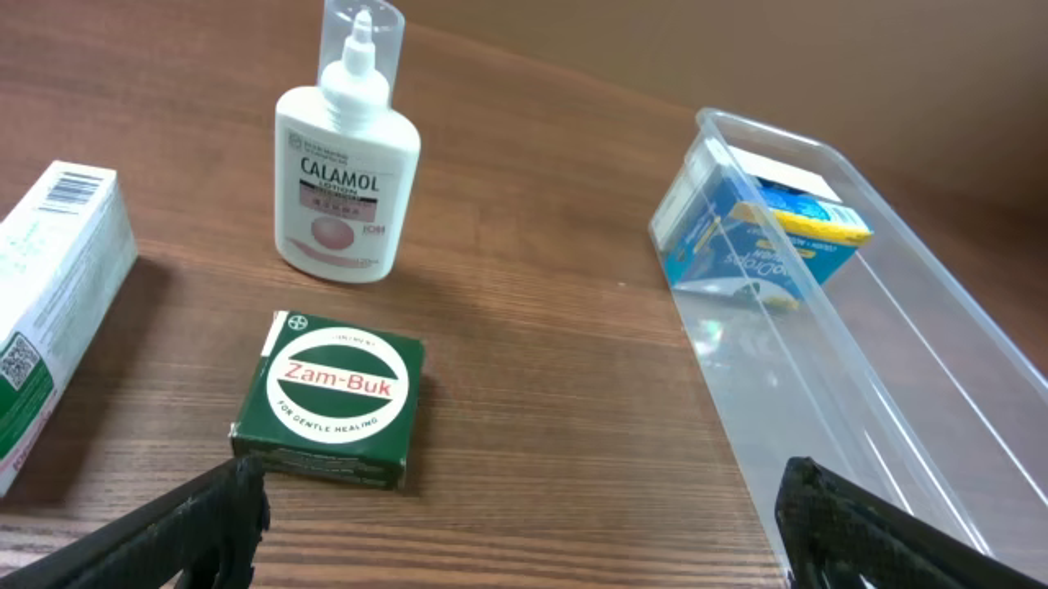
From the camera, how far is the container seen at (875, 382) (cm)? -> 21.8 cm.
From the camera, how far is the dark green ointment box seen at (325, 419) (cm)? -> 20.6 cm.
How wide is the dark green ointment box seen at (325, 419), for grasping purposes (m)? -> 0.064 m.
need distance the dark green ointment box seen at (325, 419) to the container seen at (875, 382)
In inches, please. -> 8.8 in.
